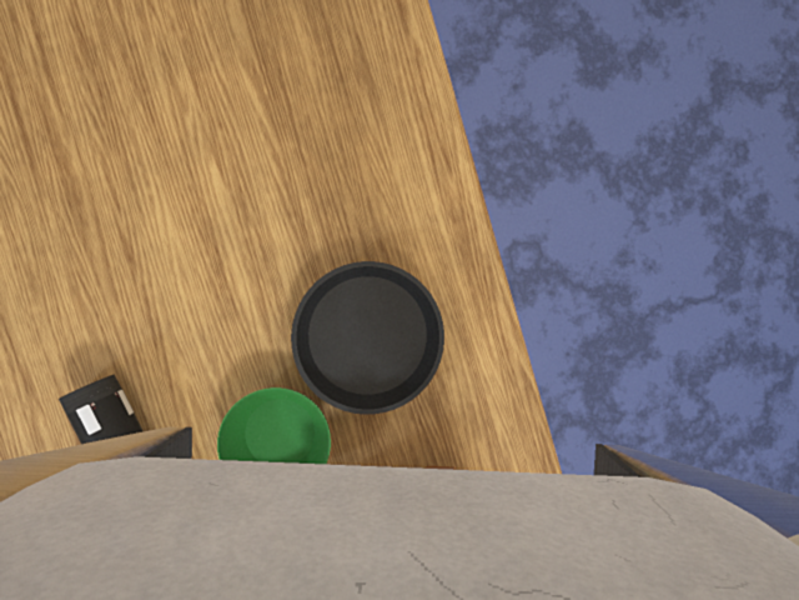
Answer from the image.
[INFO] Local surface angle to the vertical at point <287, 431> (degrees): 90
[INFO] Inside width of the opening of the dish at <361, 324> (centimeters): 12.5
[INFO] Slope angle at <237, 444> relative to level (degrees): 55
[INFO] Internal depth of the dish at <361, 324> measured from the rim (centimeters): 2.4
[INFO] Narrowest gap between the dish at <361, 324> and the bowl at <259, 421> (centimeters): 0.6
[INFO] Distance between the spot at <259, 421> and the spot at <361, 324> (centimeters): 12.8
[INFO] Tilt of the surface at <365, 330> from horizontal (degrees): 0
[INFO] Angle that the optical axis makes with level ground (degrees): 85
